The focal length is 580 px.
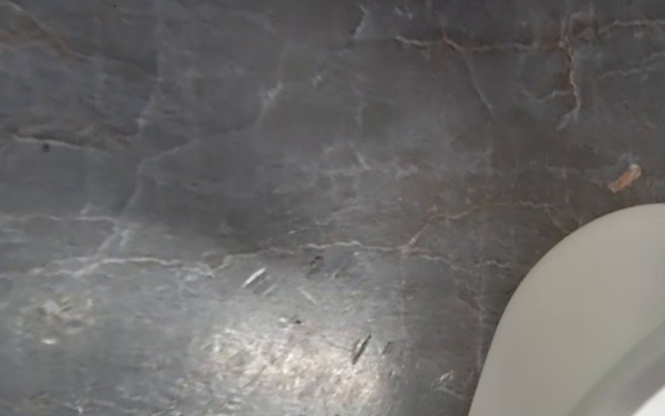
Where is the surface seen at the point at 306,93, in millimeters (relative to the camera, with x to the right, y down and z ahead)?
(-4, -21, 124)

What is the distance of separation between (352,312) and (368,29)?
59 millimetres

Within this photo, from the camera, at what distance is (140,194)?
13.1 centimetres

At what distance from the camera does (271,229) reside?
0.13 meters

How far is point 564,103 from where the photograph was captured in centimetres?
12.2

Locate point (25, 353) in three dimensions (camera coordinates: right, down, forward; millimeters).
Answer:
(-57, 28, 142)

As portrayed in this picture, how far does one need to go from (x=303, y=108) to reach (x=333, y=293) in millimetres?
39

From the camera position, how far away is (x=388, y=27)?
0.392ft

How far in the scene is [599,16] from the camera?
0.12 metres

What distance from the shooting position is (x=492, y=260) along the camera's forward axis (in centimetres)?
13.4

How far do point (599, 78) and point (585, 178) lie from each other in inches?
0.87

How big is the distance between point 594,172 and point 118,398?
0.379 ft

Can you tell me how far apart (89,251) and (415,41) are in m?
0.07

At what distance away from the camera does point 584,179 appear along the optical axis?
0.13 meters

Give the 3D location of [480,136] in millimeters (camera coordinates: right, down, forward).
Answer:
(32, -15, 125)

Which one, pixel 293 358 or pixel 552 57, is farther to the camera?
pixel 293 358

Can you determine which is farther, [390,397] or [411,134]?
[390,397]

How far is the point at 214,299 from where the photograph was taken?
0.453 feet

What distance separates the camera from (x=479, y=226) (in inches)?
5.20
